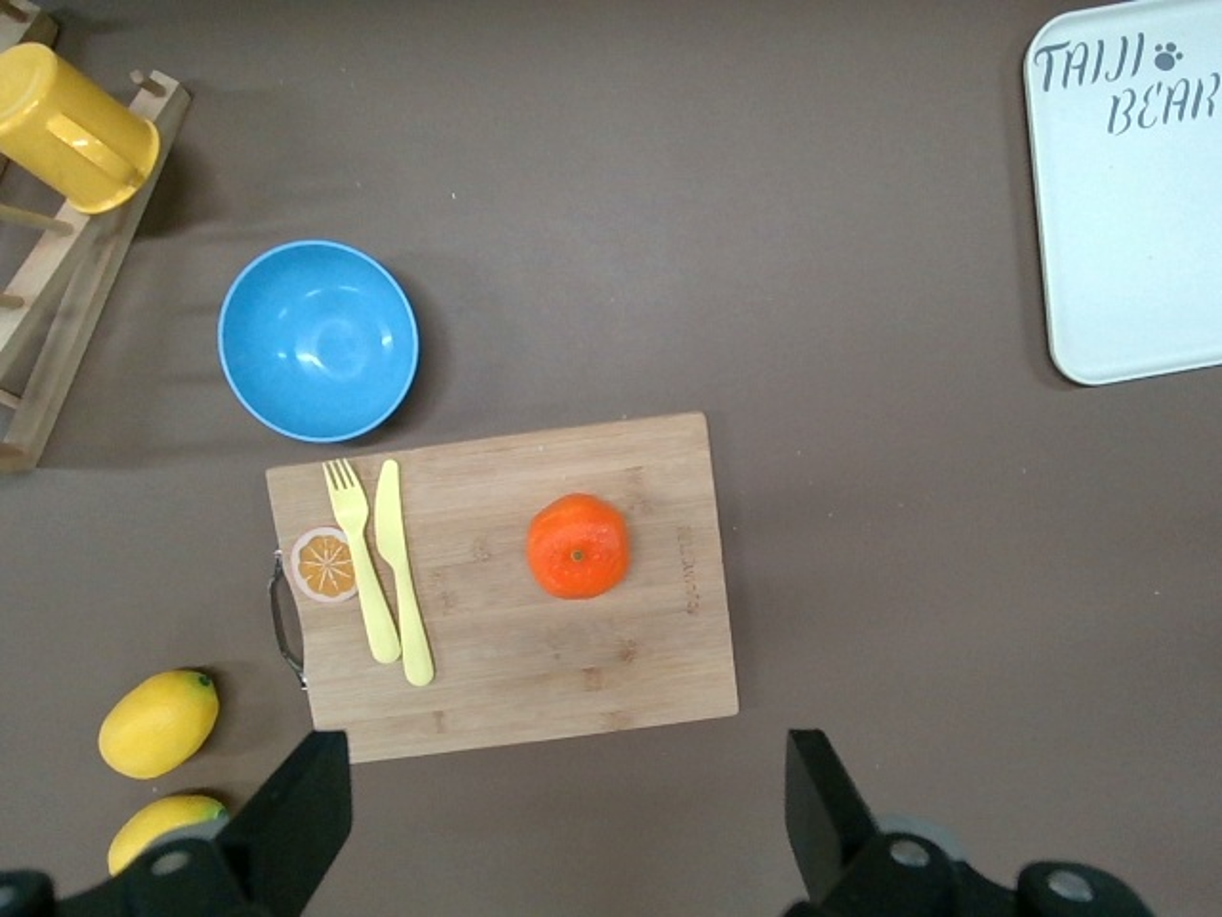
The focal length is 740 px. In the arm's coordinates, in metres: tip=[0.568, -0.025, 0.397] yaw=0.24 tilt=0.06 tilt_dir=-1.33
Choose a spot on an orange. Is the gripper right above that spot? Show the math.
Orange: pixel (579, 554)
Going straight down, the gripper lands at: (603, 472)
Error right in the picture ≈ -0.016 m
Error up in the picture ≈ -0.047 m
Picture right, in the arm's axes = (cos(yaw), sin(yaw)) = (cos(0.24), sin(0.24)) = (0.971, 0.238)
Picture up, in the arm's axes = (-sin(yaw), cos(yaw)) = (-0.238, 0.971)
Move = error right · picture right + error up · picture up = -0.016 · (0.971, 0.238) + (-0.047) · (-0.238, 0.971) = (-0.004, -0.049) m
Target = tip + move = (0.568, -0.025) + (-0.004, -0.049) = (0.564, -0.074) m
Distance to move = √((-0.004)² + (-0.049)²) = 0.049 m
Lined up (within 0.02 m)? 0.049 ≥ 0.02, so no
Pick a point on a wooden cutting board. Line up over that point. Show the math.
Wooden cutting board: pixel (537, 667)
Going straight down, the gripper lands at: (603, 472)
Error right in the picture ≈ -0.053 m
Error up in the picture ≈ -0.149 m
Picture right, in the arm's axes = (cos(yaw), sin(yaw)) = (cos(0.24), sin(0.24)) = (0.971, 0.238)
Picture up, in the arm's axes = (-sin(yaw), cos(yaw)) = (-0.238, 0.971)
Move = error right · picture right + error up · picture up = -0.053 · (0.971, 0.238) + (-0.149) · (-0.238, 0.971) = (-0.016, -0.157) m
Target = tip + move = (0.568, -0.025) + (-0.016, -0.157) = (0.552, -0.182) m
Distance to move = √((-0.016)² + (-0.157)²) = 0.158 m
Lined up before the move (within 0.02 m)? 0.158 ≥ 0.02, so no
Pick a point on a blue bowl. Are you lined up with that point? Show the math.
Blue bowl: pixel (316, 335)
Going straight down, the gripper lands at: (603, 472)
Error right in the picture ≈ -0.204 m
Error up in the picture ≈ 0.104 m
Picture right, in the arm's axes = (cos(yaw), sin(yaw)) = (cos(0.24), sin(0.24)) = (0.971, 0.238)
Picture up, in the arm's axes = (-sin(yaw), cos(yaw)) = (-0.238, 0.971)
Move = error right · picture right + error up · picture up = -0.204 · (0.971, 0.238) + 0.104 · (-0.238, 0.971) = (-0.223, 0.052) m
Target = tip + move = (0.568, -0.025) + (-0.223, 0.052) = (0.345, 0.027) m
Distance to move = √((-0.223)² + 0.052²) = 0.229 m
Lined up (within 0.02 m)? 0.229 ≥ 0.02, so no
